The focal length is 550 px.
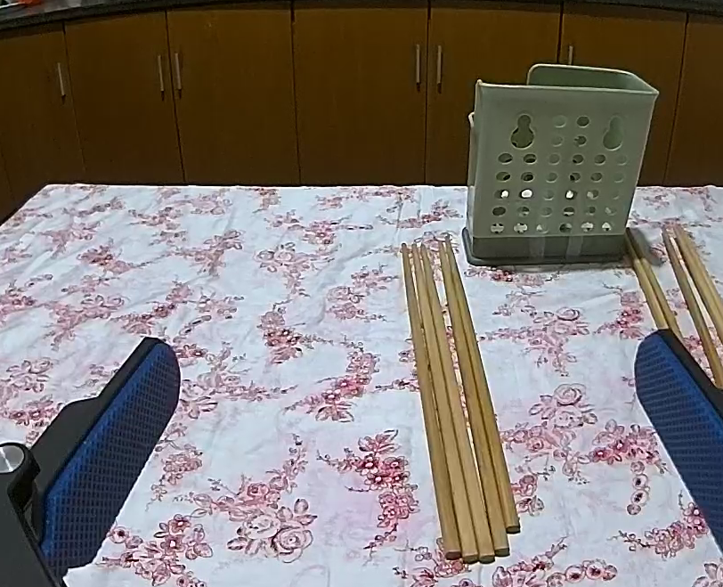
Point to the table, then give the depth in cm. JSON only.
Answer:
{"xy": [250, 583], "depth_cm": 21.5}

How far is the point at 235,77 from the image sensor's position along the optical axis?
1.46 meters

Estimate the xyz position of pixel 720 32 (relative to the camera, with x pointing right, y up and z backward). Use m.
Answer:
(1.105, 0.752, -1.278)

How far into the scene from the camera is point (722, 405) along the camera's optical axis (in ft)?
0.27

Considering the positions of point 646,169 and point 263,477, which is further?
point 646,169

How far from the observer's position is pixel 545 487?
0.825 ft

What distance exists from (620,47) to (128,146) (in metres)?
1.55

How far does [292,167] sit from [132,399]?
1.58 meters

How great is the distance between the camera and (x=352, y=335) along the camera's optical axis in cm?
35.7

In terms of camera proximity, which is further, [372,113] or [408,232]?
[372,113]

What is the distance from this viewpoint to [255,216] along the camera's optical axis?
492 mm

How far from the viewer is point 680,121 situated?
57.41 inches

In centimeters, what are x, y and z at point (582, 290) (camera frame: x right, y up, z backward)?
(16.2, -0.2, -38.3)

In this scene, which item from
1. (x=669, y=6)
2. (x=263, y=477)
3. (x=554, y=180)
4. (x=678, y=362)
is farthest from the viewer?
(x=669, y=6)

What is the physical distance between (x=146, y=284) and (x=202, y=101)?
1273mm

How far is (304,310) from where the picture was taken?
380 mm

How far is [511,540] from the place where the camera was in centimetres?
22.8

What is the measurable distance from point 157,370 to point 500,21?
4.911 feet
